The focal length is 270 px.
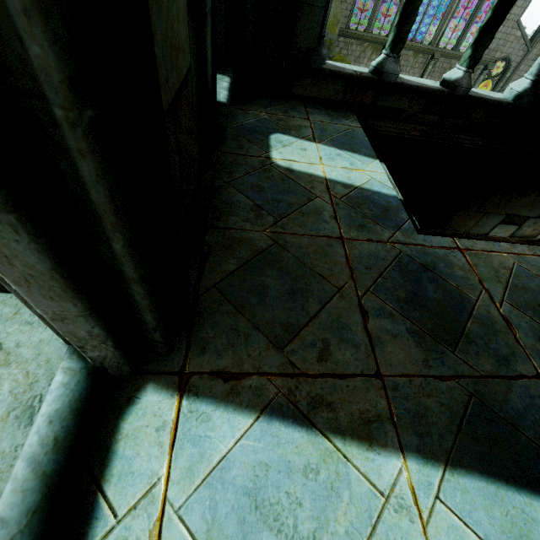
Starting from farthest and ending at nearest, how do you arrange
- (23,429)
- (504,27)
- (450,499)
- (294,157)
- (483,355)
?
(504,27) > (294,157) > (483,355) > (450,499) > (23,429)

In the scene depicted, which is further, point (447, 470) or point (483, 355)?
point (483, 355)

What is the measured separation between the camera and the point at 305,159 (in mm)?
2506

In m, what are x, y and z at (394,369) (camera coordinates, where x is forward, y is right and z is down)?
(1.36, 0.63, 0.50)

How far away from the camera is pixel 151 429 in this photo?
105cm

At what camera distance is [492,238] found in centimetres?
229

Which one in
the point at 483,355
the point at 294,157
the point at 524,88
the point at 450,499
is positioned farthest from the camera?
the point at 524,88

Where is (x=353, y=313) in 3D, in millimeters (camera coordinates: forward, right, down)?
(1531, 471, 246)

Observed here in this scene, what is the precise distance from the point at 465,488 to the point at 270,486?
0.80 meters

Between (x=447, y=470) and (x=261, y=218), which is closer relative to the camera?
(x=447, y=470)

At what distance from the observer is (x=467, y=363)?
1.45m

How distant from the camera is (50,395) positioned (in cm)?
97

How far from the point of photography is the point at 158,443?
1025mm

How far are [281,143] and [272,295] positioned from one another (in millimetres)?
1770

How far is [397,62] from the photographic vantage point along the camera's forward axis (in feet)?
10.3

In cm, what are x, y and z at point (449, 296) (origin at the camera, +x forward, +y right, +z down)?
(173, 115, 17)

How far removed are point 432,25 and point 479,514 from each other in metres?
43.7

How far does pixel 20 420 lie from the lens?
93cm

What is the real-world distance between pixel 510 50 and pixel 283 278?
128 feet

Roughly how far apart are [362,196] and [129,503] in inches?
91.7

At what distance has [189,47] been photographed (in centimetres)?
130

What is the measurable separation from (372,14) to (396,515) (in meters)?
32.9

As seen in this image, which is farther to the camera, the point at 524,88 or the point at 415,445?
the point at 524,88
